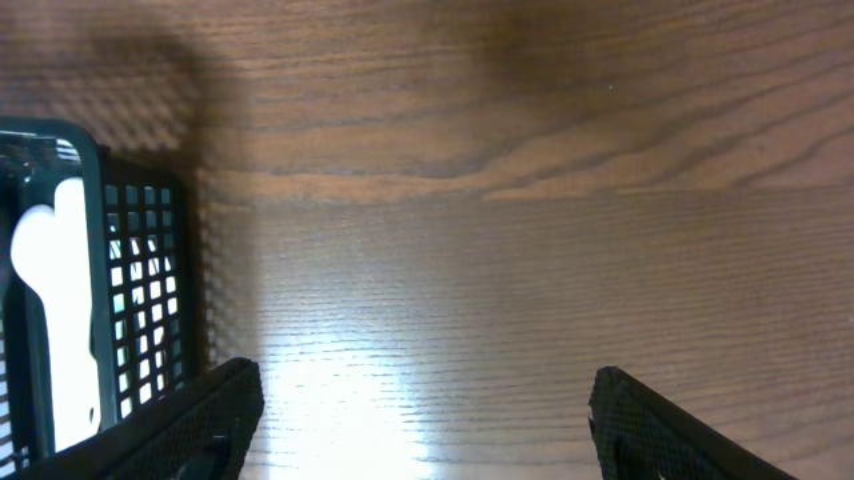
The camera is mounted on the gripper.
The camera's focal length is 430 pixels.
From the tips of the fingers, how far is it to the black basket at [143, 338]? No need to be exact. Don't use digits.
Eighteen centimetres.
From the tips of the fingers, how far is it to the white plastic utensil handle? No need to be exact. Don't use digits.
Twenty-seven centimetres.
